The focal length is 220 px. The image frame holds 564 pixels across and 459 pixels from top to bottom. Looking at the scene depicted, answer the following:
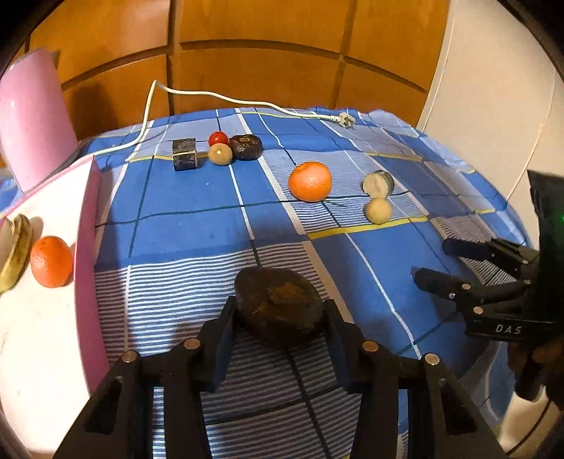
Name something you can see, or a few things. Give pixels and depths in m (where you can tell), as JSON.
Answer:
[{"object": "orange", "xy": [51, 261]}, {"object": "dark fruit", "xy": [279, 305], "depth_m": 0.102}, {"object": "cloth", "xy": [183, 230], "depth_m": 0.157}, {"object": "tray", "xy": [90, 268]}]

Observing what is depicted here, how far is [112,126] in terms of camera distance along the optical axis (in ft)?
1.024

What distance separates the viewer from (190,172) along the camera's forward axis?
21.2cm

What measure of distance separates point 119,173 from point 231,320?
0.226 m

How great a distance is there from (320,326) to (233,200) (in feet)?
0.441

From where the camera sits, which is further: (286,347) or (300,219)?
(300,219)

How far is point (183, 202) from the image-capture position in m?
0.179

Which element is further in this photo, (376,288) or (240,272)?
(376,288)

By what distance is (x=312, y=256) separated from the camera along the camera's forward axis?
157mm

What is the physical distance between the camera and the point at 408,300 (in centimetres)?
13.9

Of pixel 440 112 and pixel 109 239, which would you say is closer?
pixel 109 239

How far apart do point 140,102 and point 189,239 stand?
1.315 ft

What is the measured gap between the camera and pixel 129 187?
0.181 metres

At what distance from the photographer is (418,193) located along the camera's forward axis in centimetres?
25.7

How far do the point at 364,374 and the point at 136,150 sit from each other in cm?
34.3

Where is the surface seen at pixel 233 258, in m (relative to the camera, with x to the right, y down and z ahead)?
(-0.032, 0.008, 0.147)

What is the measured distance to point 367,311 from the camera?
13.0cm

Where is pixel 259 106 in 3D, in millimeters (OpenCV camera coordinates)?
(-42, -292, 386)
